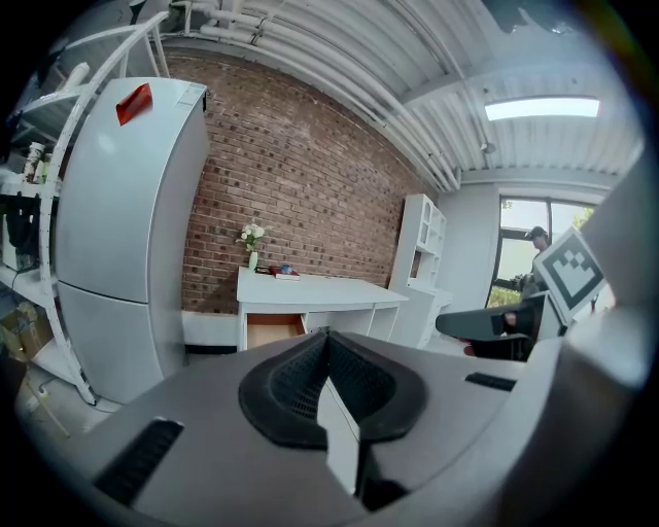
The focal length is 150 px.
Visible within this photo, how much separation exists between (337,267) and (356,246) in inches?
12.62

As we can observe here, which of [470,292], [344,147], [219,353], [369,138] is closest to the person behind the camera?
[219,353]

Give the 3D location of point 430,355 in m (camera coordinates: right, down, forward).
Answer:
(0.055, 0.051, 0.068)

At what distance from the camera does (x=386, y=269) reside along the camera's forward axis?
2.007m

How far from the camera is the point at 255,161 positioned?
0.953 metres

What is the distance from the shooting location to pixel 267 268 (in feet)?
3.730

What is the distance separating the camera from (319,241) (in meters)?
1.375

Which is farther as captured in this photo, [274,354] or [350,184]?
[350,184]

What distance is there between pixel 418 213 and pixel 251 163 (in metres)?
1.883

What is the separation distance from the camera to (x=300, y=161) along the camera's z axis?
3.725ft

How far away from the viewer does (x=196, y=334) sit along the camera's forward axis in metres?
0.873

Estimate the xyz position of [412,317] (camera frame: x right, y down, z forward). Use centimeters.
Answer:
(96.0, 65.5, 163.2)

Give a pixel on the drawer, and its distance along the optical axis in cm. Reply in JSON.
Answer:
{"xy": [271, 331], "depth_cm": 74.1}

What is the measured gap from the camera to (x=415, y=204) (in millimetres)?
1817

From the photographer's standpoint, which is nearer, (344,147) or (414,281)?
(344,147)

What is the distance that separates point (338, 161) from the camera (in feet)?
4.363

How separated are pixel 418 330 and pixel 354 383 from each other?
1.901 meters

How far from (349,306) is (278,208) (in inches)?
34.29
